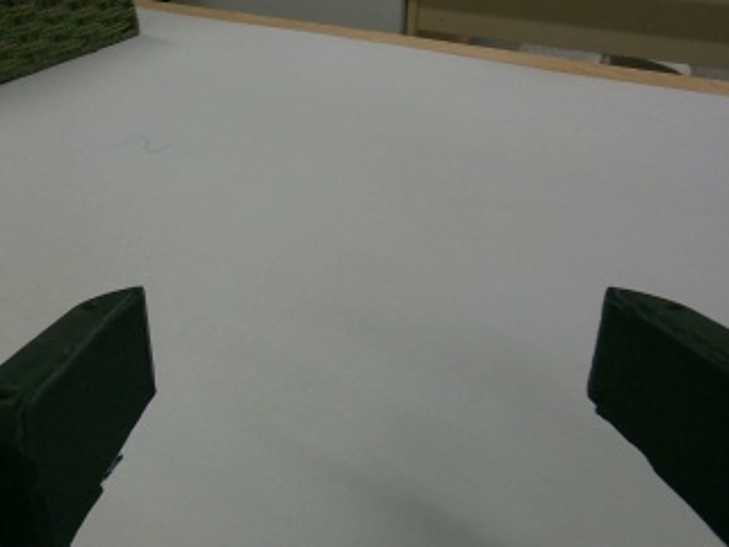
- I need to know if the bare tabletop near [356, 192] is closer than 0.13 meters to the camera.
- No
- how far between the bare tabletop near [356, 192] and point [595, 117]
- 0.172 meters
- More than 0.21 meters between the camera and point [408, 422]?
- No
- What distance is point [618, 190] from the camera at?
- 0.258 meters
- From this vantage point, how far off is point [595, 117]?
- 0.320 meters
